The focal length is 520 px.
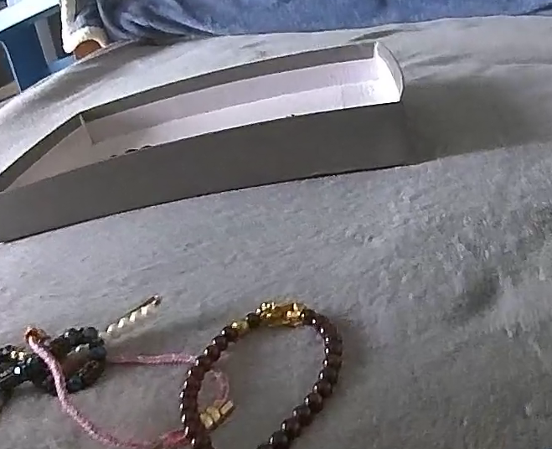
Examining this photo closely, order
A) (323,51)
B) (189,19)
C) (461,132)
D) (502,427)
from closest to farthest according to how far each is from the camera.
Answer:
1. (502,427)
2. (461,132)
3. (323,51)
4. (189,19)

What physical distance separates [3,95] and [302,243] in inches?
87.19

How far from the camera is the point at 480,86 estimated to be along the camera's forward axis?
40.6cm

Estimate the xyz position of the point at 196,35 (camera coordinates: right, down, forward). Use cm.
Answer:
(-18.5, -42.8, 110.0)

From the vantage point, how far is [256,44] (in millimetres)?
837

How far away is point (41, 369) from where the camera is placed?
18.4 centimetres

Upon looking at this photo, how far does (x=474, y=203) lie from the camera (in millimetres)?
227

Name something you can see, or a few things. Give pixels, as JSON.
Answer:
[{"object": "dark red bead bracelet", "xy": [269, 396]}]

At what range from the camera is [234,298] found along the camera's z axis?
0.20m

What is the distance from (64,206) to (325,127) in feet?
0.56

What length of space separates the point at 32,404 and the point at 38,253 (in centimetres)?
14.6

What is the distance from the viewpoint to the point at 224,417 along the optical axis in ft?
0.48

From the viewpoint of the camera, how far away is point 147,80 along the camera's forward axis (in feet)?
2.48

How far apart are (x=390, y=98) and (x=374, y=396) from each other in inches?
11.01

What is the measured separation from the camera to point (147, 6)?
3.609ft

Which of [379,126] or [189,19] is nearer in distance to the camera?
[379,126]

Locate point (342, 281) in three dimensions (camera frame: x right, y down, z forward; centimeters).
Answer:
(2.6, 2.2, 19.8)

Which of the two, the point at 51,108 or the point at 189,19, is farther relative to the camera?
the point at 189,19
